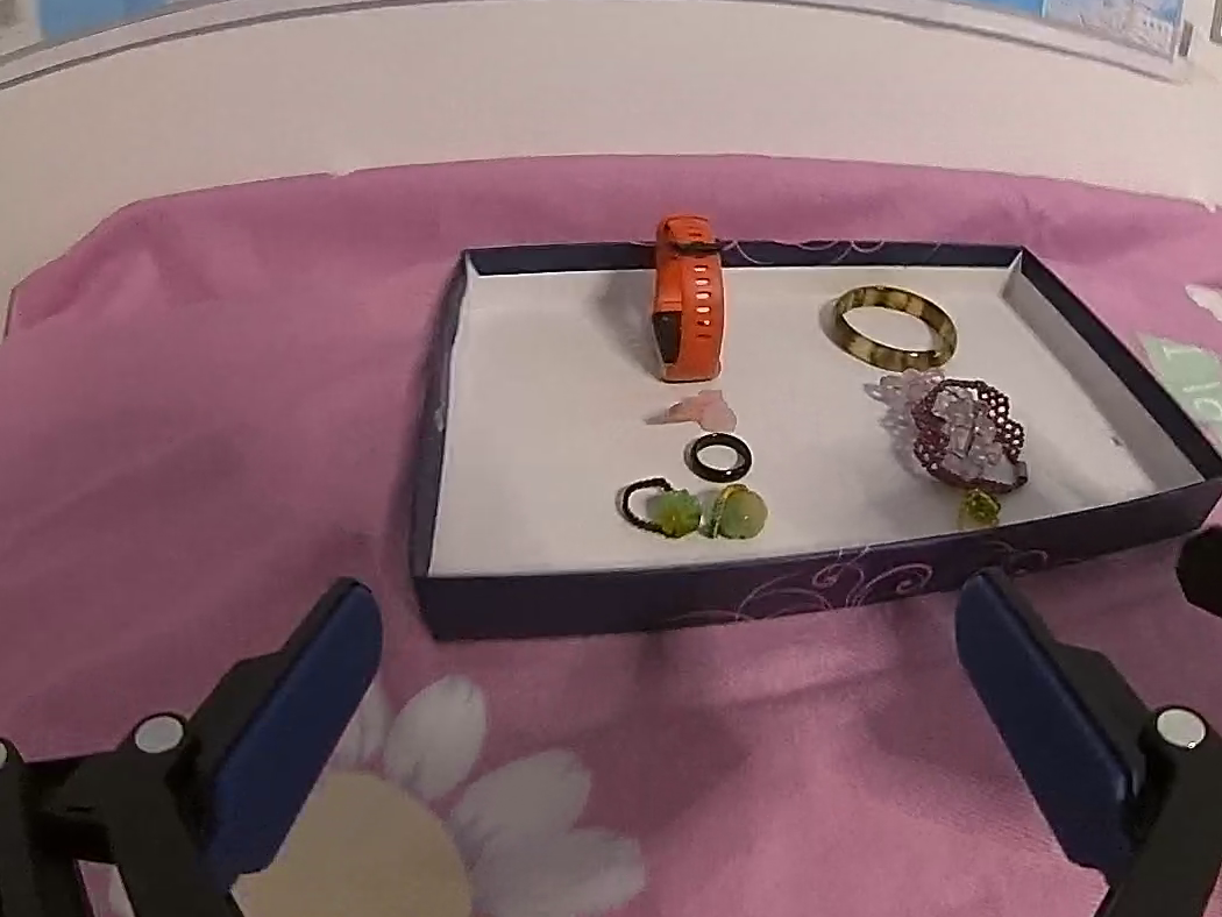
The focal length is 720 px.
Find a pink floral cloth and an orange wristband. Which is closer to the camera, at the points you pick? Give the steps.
Pink floral cloth: pixel (662, 791), depth ≈ 15.9 cm
Orange wristband: pixel (688, 314), depth ≈ 26.2 cm
Depths: 15.9 < 26.2
Closer to the camera: pink floral cloth
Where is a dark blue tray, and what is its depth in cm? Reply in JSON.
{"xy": [779, 605], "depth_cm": 20.0}
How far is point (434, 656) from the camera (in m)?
0.18
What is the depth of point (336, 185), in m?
0.36
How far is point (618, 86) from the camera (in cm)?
37.5
